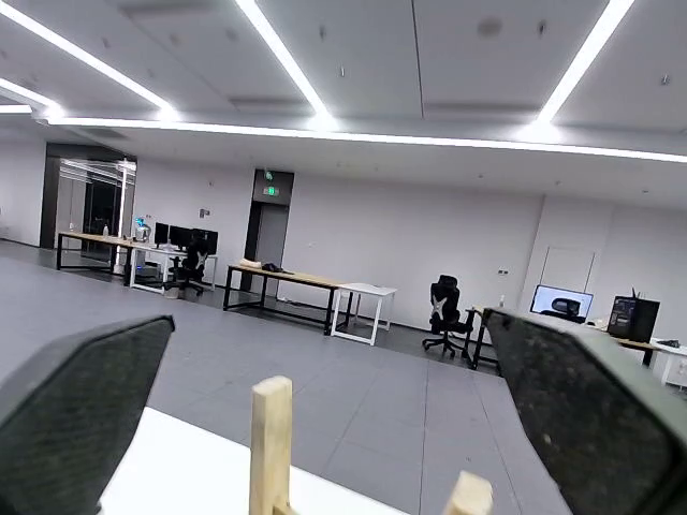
Question: Using depth, how far is pixel (x=644, y=405) from pixel (x=421, y=430)?
Answer: 190 cm

Question: Which is closer to the camera if you compare pixel (x=57, y=423) and pixel (x=128, y=422)?
Answer: pixel (x=57, y=423)

Question: Camera-to-pixel (x=35, y=405) range?
Answer: 5 cm

Question: Of pixel (x=421, y=430) and pixel (x=644, y=405), is the latter farther from the camera?
Answer: no

Question: How far does pixel (x=140, y=405) lie from the point of view of this shot?
Answer: 8 cm

Question: Depth of pixel (x=649, y=431) from the viewer?
Answer: 5 cm

